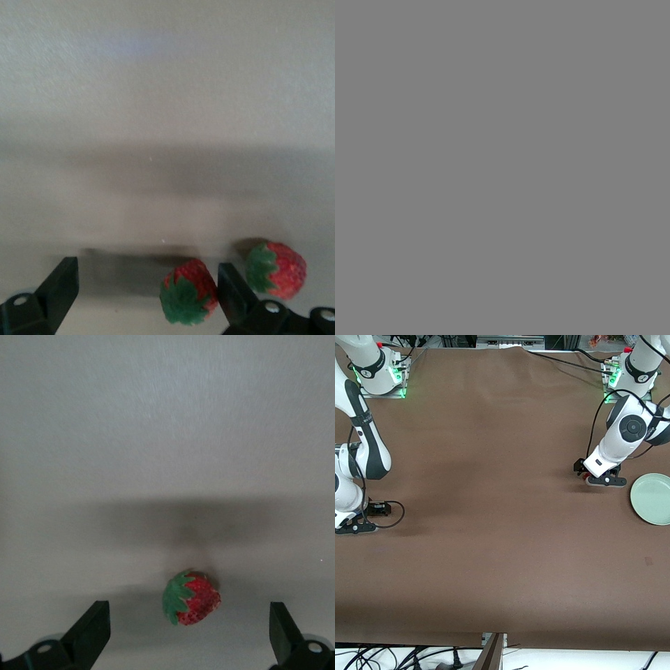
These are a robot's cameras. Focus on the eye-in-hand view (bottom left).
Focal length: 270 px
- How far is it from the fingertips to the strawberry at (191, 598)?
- roughly 0.4 in
